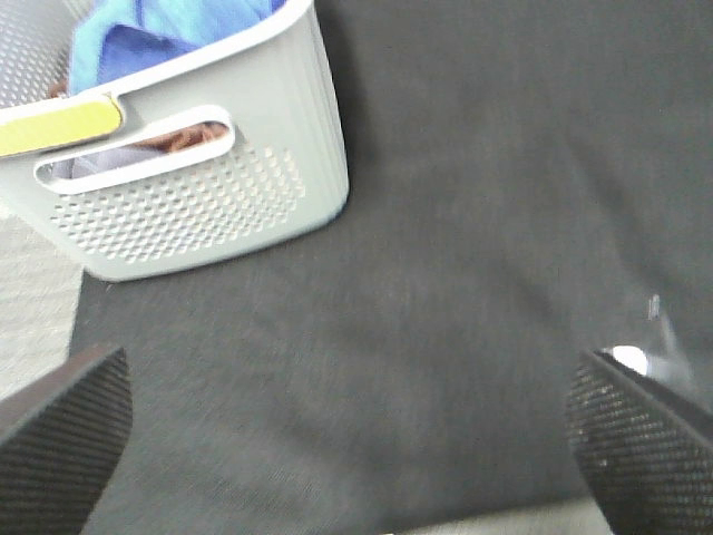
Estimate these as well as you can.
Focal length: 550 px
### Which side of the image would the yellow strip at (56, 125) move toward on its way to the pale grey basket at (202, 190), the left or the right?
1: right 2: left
1

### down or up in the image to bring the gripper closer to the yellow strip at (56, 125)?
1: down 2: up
2

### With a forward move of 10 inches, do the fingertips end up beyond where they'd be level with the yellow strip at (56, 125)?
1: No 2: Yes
2

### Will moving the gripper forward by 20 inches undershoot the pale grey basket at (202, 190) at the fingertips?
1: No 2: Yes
1

